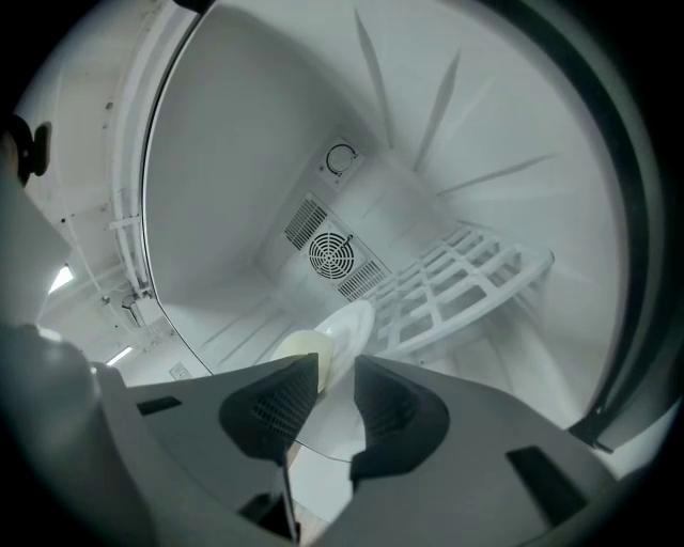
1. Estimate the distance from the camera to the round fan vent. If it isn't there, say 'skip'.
0.267 m
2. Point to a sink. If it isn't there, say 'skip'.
skip
